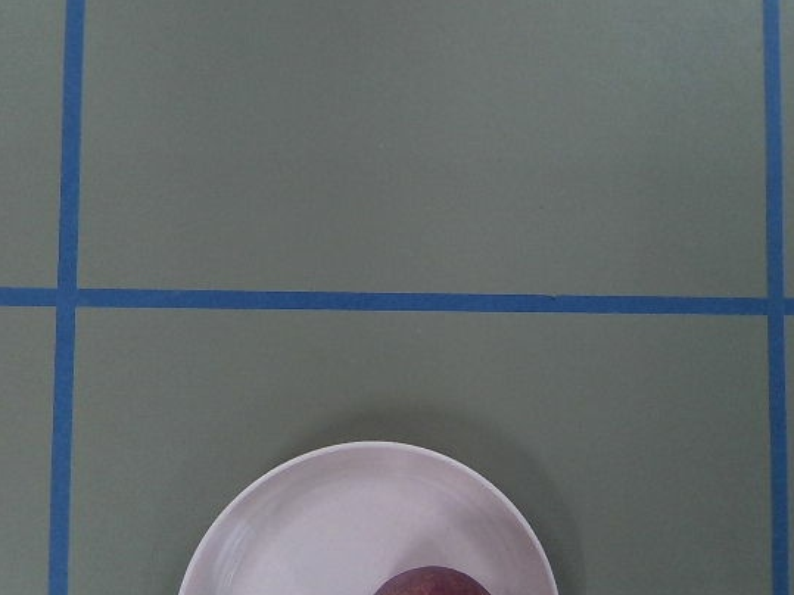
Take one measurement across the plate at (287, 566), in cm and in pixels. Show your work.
True span ~ 18.0 cm
Opposite edges: (195, 554), (544, 554)
Apparent span = 544 - 195 = 349 px
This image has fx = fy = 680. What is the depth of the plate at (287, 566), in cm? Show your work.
Distance = focal length * true span / apparent span = 680 * 18.0 / 349 = 35.1 cm
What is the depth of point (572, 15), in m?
0.398
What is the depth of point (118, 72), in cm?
38.0
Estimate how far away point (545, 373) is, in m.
0.389
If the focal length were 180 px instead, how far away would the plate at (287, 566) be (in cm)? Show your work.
Distance = focal length * true span / apparent span = 180 * 18.0 / 349 = 9.3 cm
